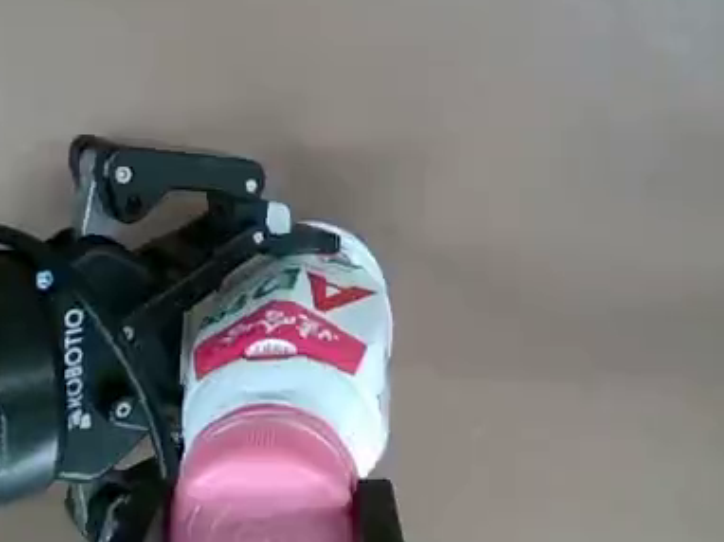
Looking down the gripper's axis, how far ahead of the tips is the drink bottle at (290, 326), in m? 0.045 m along the approach axis.
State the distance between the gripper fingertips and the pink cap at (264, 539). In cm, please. Estimated at 1.0 cm.
